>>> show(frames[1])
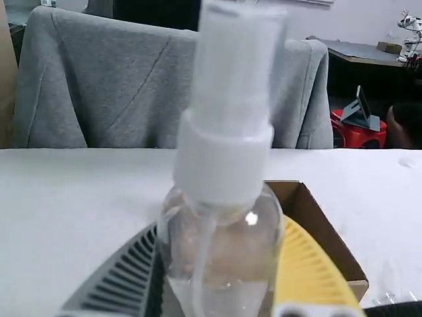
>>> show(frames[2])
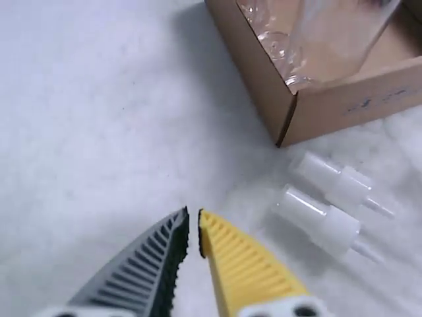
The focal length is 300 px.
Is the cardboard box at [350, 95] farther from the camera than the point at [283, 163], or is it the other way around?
the point at [283, 163]
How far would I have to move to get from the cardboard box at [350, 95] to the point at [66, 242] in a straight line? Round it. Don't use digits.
seventeen centimetres
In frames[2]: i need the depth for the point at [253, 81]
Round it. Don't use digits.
nineteen centimetres
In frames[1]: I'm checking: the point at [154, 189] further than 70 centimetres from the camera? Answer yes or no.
no
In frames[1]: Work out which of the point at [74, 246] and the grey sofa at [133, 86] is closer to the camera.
the point at [74, 246]
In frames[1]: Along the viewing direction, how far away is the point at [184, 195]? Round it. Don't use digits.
thirteen centimetres
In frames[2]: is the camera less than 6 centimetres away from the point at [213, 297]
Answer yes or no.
no
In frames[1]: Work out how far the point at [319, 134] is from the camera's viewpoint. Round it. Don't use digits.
fifty-eight centimetres
